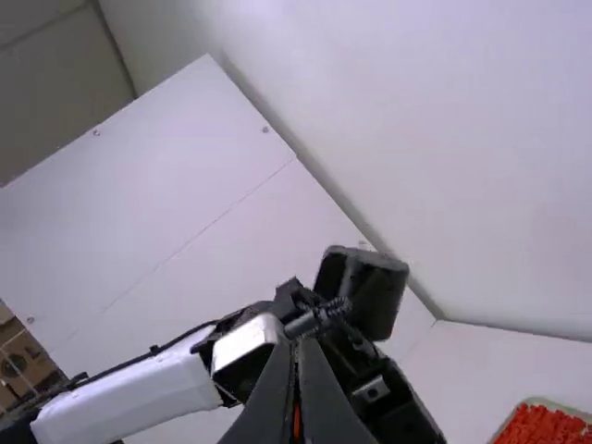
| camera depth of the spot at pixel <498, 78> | 0.466 m |
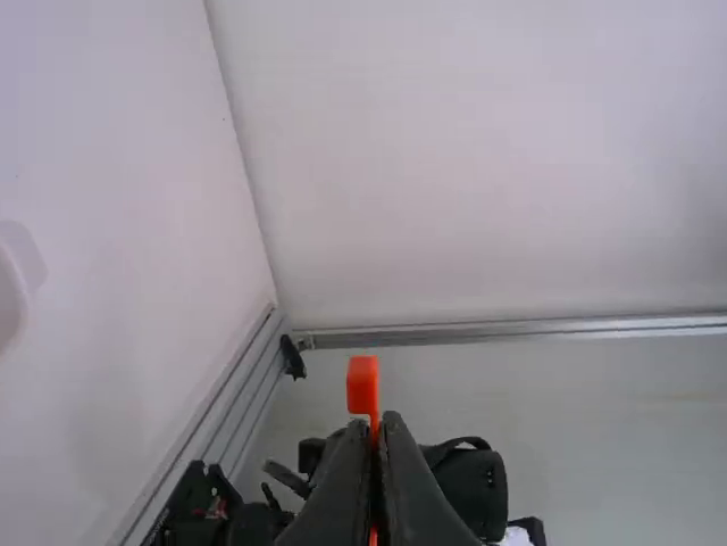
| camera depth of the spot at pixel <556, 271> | 0.892 m |
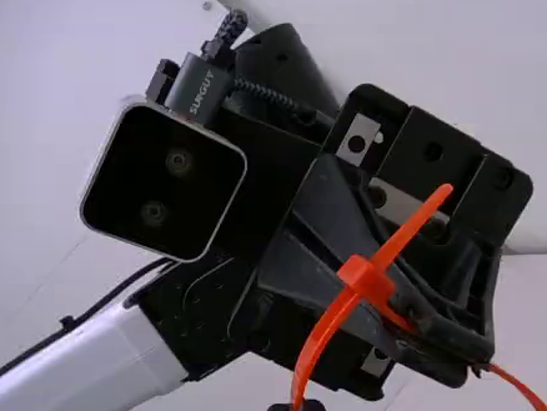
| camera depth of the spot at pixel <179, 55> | 0.885 m |
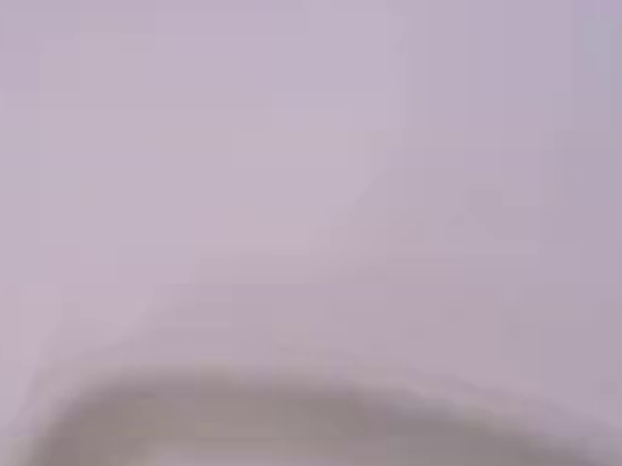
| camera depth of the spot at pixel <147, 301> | 0.303 m |
